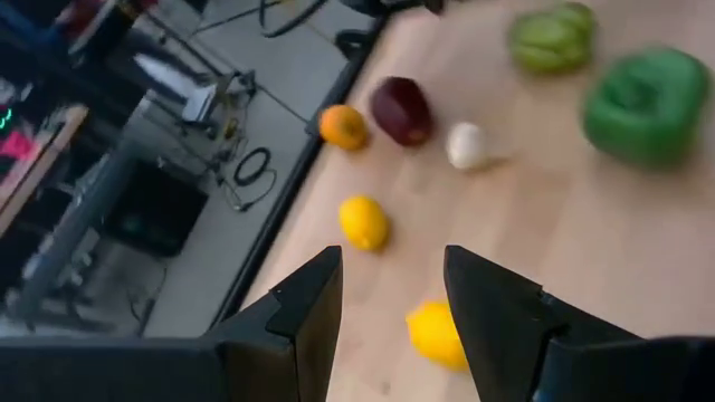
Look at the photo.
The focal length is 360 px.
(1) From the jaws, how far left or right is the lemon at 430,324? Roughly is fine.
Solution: 5 cm right.
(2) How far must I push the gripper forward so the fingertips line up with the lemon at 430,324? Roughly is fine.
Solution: Approx. 14 cm.
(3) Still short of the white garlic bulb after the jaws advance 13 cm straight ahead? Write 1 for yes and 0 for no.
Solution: 1
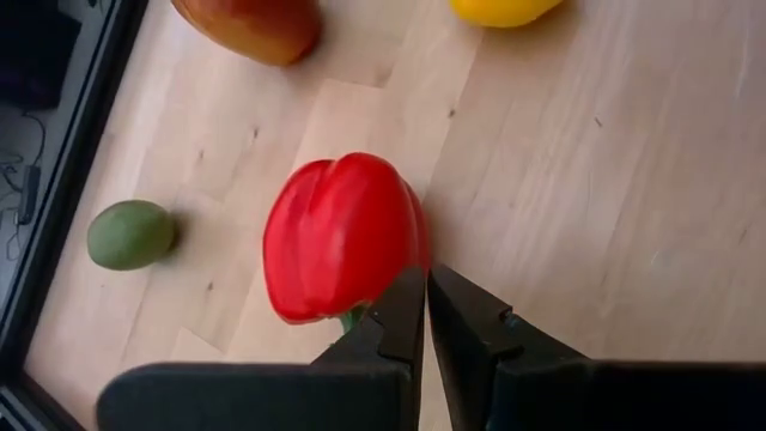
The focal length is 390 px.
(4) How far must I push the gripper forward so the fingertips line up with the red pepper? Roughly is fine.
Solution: Approx. 5 cm.
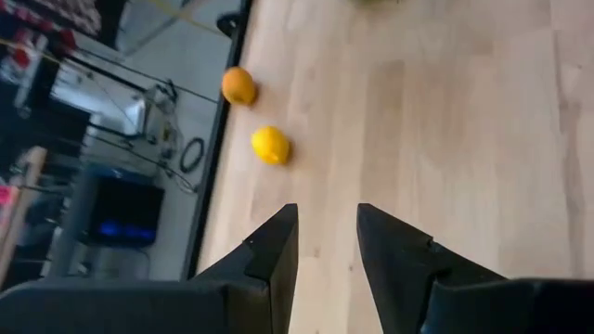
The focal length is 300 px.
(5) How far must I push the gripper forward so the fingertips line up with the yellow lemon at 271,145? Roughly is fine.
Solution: Approx. 31 cm.
